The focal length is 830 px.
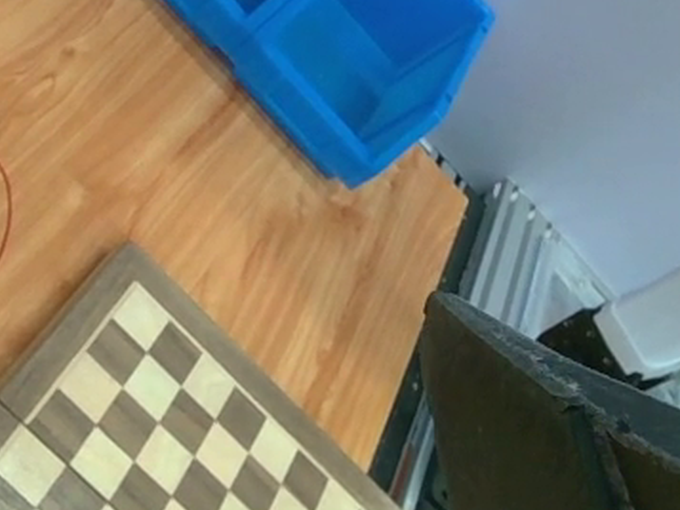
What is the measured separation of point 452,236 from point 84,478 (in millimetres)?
484

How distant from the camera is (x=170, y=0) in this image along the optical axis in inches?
25.93

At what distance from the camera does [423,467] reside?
669 mm

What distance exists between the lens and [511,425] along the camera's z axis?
0.115m

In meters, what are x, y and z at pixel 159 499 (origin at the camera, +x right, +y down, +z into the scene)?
(-0.103, 0.139, 0.464)

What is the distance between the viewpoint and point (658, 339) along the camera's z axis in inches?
24.91

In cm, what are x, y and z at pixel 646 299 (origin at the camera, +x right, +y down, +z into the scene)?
(21.2, 3.0, 63.4)

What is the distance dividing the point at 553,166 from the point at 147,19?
0.480 m

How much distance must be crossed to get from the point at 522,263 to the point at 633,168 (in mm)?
147

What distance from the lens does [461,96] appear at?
90.0 centimetres

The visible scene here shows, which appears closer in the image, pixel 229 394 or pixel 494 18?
pixel 229 394

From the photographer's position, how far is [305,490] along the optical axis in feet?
1.786

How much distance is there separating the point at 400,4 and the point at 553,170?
249mm

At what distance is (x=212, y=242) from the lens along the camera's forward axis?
602 mm

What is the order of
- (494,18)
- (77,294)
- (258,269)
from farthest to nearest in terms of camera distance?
(494,18) > (258,269) > (77,294)

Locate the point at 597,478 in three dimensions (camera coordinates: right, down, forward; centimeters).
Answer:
(2.6, 2.3, 9.4)

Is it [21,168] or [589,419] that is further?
[21,168]

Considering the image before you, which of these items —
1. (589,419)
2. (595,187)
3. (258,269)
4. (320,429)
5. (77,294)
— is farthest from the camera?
(595,187)

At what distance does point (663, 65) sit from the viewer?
0.823 m

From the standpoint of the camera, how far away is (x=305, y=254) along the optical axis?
2.195ft

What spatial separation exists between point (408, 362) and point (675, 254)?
38.9 centimetres

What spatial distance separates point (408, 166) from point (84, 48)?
1.168 feet

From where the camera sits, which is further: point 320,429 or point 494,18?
point 494,18
